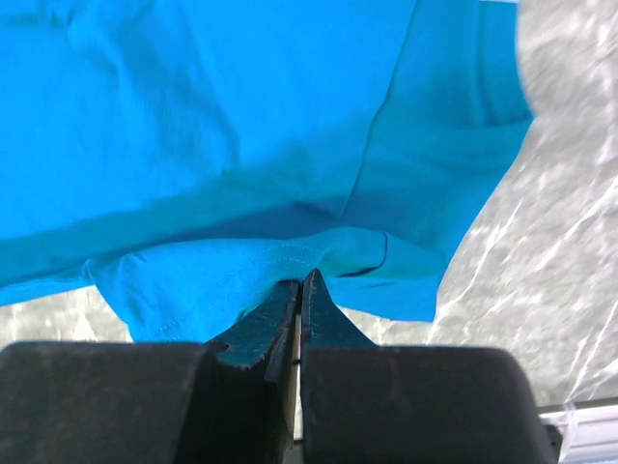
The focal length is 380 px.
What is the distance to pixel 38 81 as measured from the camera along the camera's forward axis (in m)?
0.21

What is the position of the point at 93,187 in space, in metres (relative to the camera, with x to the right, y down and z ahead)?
(-0.138, -0.027, 0.233)

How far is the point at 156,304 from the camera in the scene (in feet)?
0.83

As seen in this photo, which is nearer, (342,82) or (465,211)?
(342,82)

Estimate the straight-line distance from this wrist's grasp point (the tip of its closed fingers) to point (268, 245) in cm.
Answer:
9.7

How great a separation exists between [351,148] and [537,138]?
12.2 cm

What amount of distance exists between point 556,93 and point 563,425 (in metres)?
0.30

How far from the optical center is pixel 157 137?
0.22 m

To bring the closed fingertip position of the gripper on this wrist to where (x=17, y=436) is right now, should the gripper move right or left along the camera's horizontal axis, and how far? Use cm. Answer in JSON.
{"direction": "left", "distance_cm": 1.8}

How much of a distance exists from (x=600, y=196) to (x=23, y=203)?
38.0cm

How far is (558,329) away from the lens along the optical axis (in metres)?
0.30

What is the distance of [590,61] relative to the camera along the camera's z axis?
22.8cm

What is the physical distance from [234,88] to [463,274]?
0.655 ft

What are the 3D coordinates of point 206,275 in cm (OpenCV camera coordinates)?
(-7.2, 3.0, 24.6)

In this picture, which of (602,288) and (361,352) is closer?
(361,352)

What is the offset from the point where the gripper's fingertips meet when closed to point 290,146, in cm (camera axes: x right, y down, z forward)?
(-1.1, -7.0, 8.4)

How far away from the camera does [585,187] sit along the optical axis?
0.26m

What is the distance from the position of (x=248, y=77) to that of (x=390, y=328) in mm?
200

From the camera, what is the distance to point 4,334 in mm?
267

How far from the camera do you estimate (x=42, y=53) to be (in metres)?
0.20

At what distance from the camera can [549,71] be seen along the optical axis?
22.8cm

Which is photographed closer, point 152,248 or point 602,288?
point 152,248

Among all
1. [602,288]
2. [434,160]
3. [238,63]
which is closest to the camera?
[238,63]

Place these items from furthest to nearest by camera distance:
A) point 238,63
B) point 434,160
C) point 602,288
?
1. point 602,288
2. point 434,160
3. point 238,63

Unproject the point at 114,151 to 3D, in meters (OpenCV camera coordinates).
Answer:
(-0.121, -0.047, 0.226)

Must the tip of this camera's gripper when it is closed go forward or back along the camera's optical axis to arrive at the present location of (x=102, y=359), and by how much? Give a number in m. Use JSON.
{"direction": "back", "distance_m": 0.116}

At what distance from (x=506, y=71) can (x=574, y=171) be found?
0.09m
